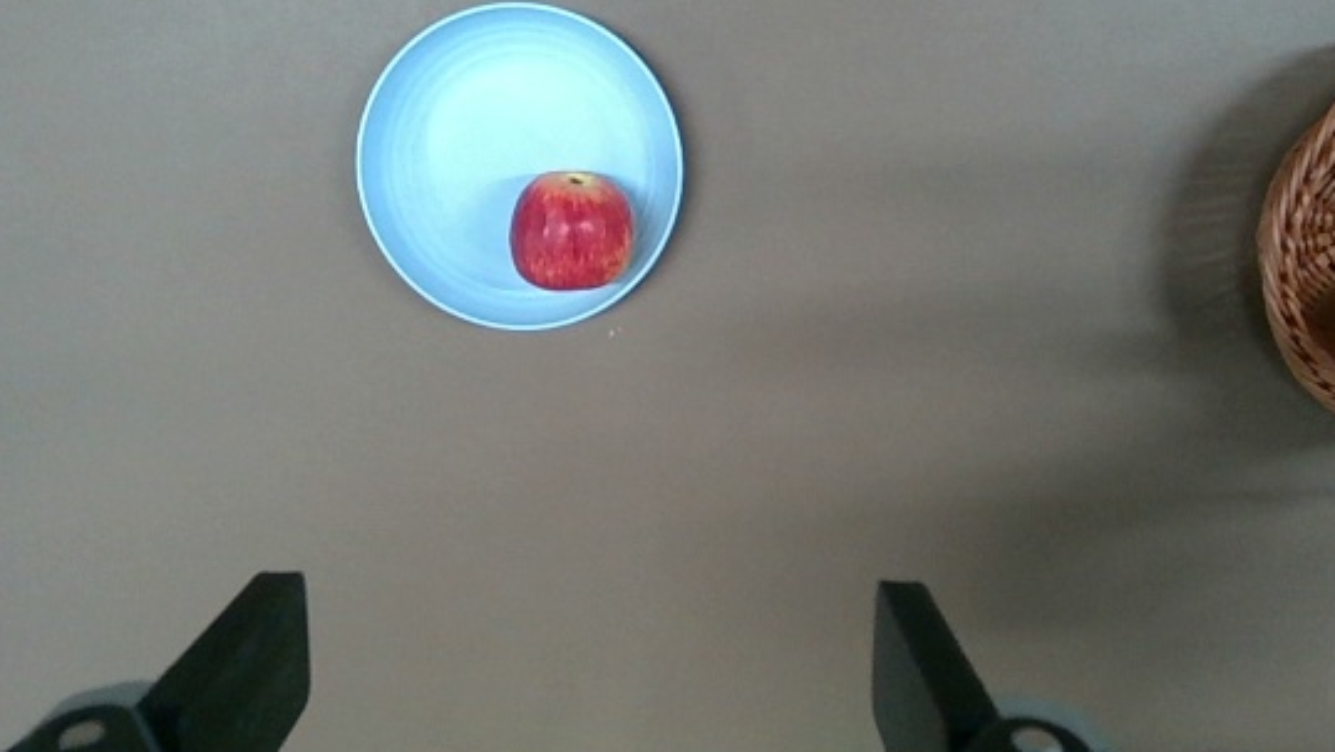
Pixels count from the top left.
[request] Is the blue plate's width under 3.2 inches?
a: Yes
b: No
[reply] b
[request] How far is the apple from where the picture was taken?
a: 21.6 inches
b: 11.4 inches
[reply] a
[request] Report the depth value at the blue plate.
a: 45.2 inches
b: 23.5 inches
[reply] b
